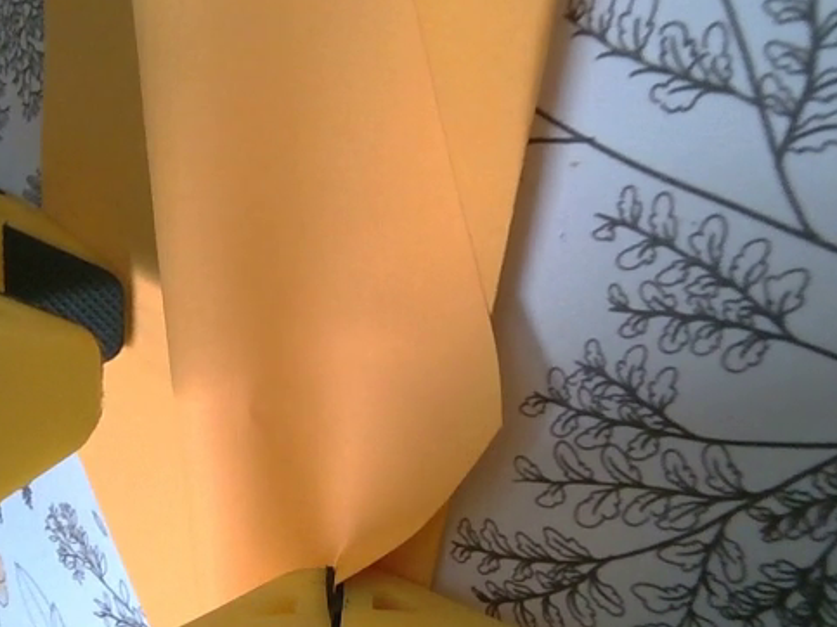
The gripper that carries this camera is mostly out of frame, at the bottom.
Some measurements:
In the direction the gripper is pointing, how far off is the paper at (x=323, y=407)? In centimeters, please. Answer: 0.8
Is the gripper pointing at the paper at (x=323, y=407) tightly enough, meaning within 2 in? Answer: Yes
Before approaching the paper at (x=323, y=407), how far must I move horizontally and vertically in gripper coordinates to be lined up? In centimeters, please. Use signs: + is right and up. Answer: -0.1, 2.7
